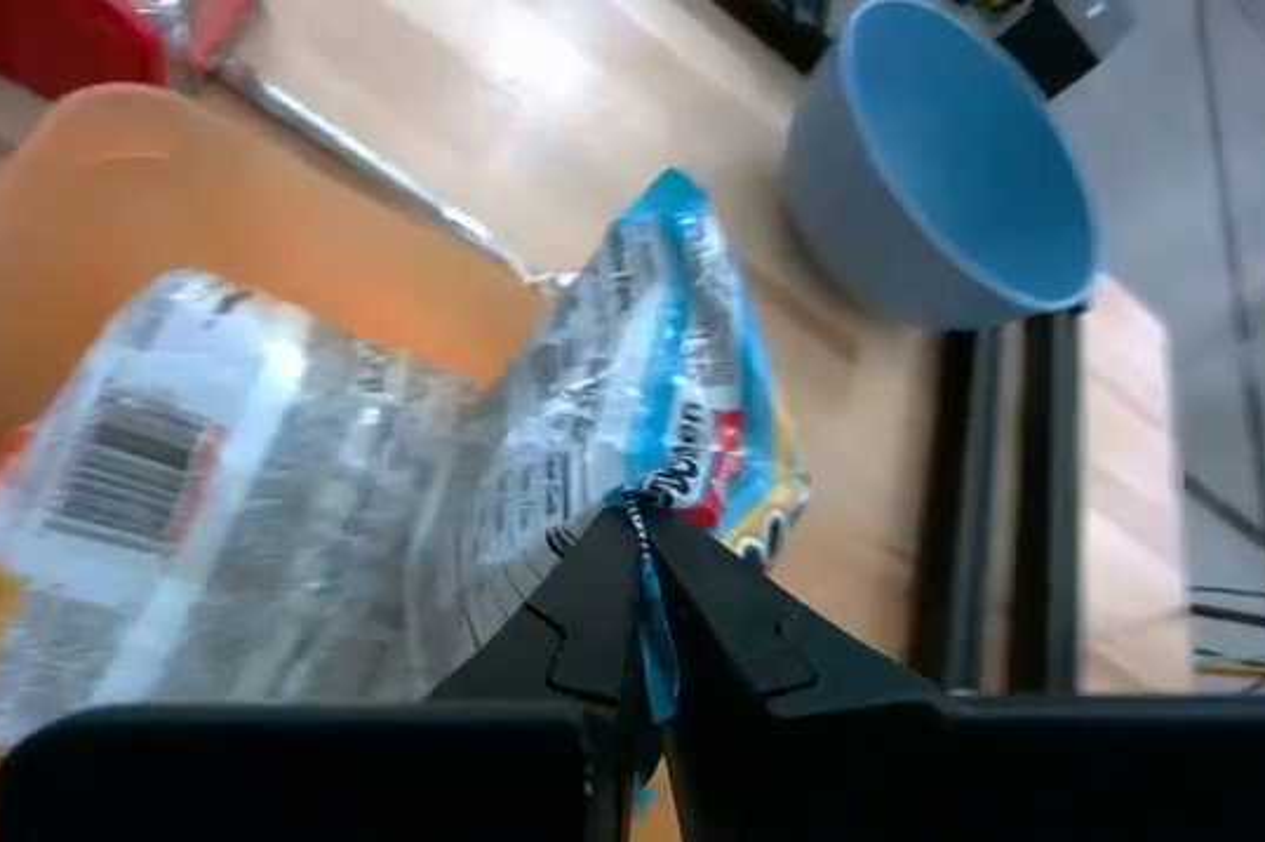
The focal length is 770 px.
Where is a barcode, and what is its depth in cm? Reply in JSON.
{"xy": [137, 462], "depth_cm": 15.5}
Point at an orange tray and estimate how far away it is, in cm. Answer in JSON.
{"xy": [142, 189], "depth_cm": 16.9}
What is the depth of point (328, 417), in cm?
17.2
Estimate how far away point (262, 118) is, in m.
0.246
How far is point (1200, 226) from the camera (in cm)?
264.4
